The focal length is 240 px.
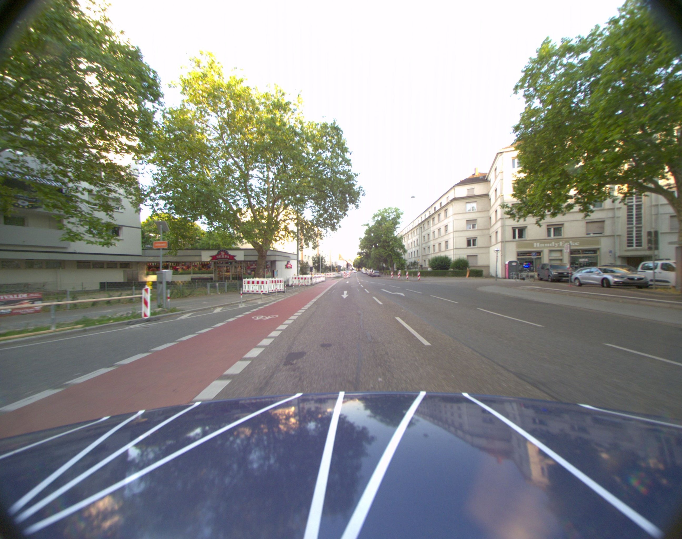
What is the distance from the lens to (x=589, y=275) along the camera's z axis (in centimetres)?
1754

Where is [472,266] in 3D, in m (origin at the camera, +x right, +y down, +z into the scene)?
(22.00, -0.91, 40.44)

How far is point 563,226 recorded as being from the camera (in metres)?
28.7

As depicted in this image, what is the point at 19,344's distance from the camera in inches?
244

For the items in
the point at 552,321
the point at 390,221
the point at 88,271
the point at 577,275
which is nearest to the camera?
the point at 552,321

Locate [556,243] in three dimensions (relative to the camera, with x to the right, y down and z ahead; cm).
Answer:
(2582, -350, 2891)

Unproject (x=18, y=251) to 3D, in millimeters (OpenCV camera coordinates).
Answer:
(-24845, -1566, 18355)

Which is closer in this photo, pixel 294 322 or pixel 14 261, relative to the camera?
pixel 294 322

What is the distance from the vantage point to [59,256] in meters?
19.0

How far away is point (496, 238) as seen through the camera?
34586 mm

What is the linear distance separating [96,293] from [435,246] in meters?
52.8

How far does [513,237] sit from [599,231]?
940 cm

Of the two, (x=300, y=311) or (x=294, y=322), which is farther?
(x=300, y=311)

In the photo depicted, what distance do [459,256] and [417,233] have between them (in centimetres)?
2749

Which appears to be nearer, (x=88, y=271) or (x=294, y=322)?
(x=294, y=322)

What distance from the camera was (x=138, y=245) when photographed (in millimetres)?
25454

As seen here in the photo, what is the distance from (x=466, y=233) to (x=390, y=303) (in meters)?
35.5

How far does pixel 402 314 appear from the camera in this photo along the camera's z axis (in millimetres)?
8704

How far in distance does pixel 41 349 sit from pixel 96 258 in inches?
824

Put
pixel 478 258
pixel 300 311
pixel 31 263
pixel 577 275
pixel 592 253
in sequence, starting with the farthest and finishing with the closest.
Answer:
pixel 478 258
pixel 592 253
pixel 31 263
pixel 577 275
pixel 300 311

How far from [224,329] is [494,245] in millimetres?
39303

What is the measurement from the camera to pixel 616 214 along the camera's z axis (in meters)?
26.7

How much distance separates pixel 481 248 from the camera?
1569 inches
